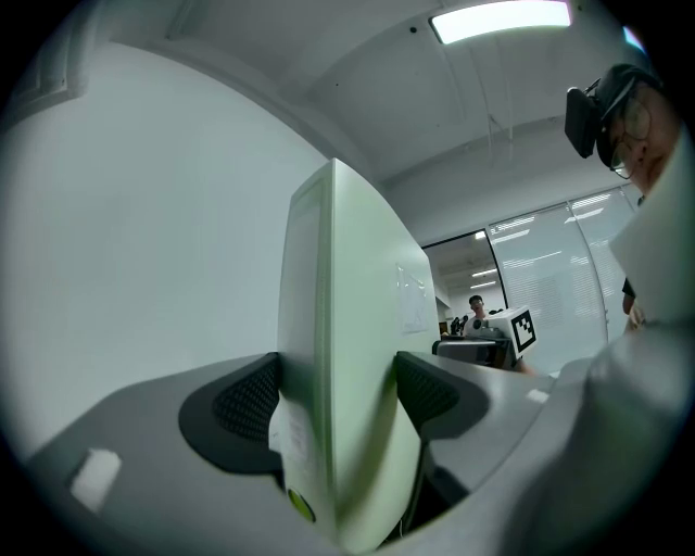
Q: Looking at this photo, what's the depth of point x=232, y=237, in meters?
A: 0.439 meters
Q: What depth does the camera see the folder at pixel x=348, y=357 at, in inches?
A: 2.7 inches
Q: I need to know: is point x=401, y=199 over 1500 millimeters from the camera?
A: yes
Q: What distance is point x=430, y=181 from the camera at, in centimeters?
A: 200.5 centimeters
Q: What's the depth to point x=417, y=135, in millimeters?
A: 1580 millimeters
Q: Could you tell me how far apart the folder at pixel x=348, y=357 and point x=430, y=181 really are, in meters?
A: 2.681 meters
